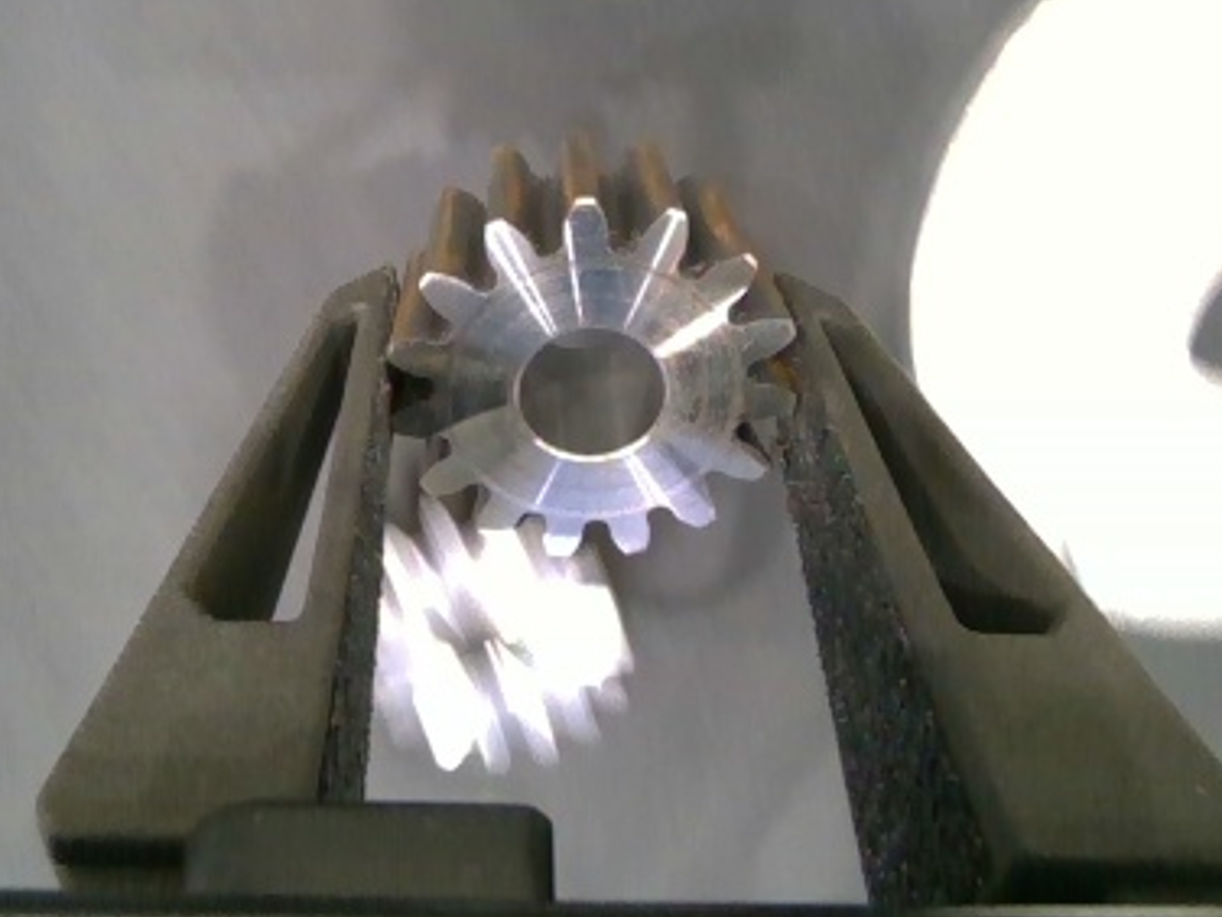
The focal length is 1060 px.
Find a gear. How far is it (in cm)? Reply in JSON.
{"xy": [596, 382], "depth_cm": 10.9}
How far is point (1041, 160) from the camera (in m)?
0.171
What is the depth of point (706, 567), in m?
0.217
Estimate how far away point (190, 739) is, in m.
0.068
